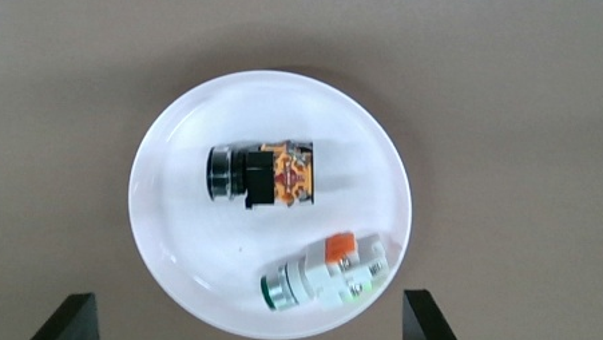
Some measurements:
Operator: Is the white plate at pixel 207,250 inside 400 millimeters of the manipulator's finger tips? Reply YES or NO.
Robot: YES.
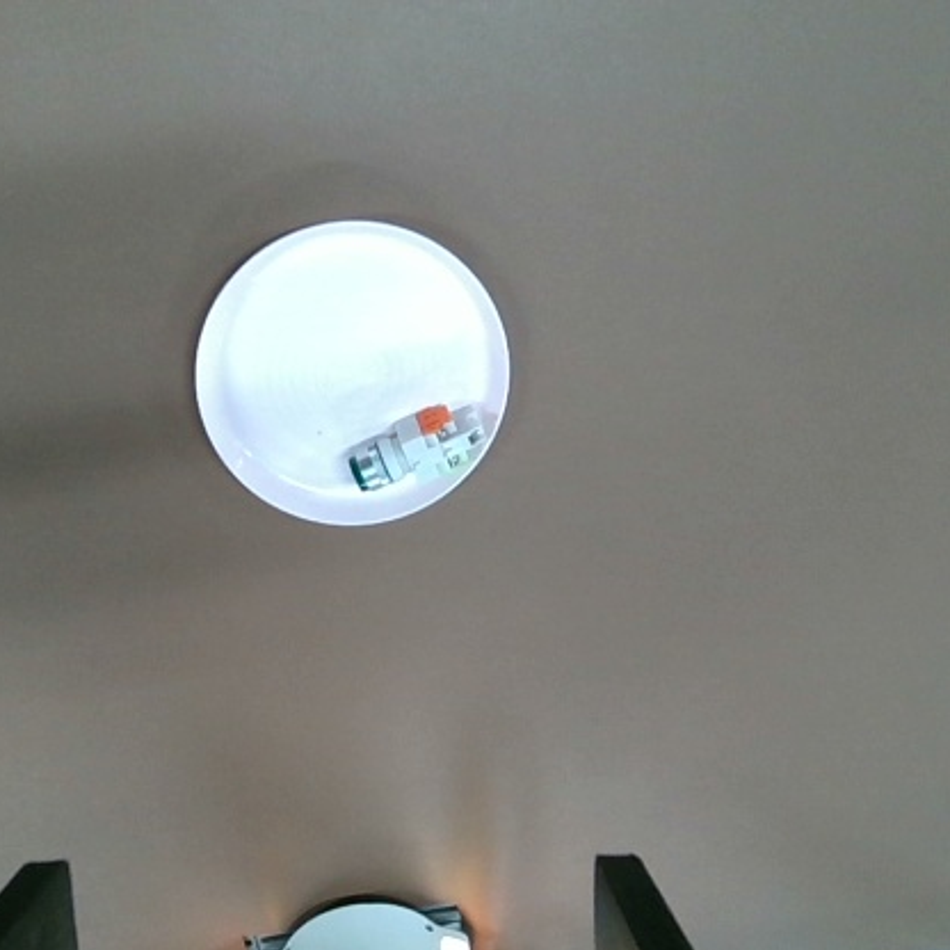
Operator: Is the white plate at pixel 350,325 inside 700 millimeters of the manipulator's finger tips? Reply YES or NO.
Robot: YES.
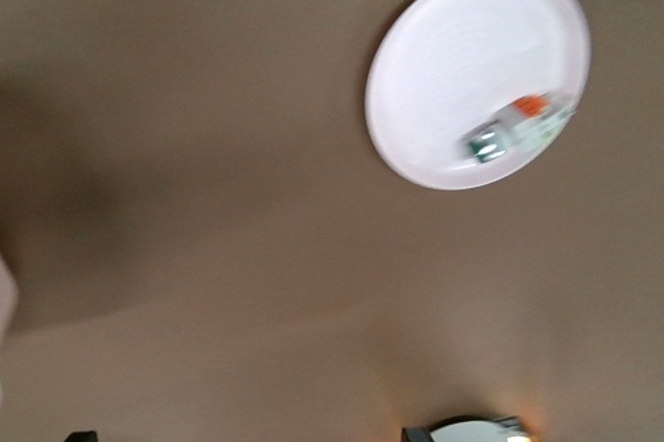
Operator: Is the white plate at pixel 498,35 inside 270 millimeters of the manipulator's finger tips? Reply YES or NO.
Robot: NO.
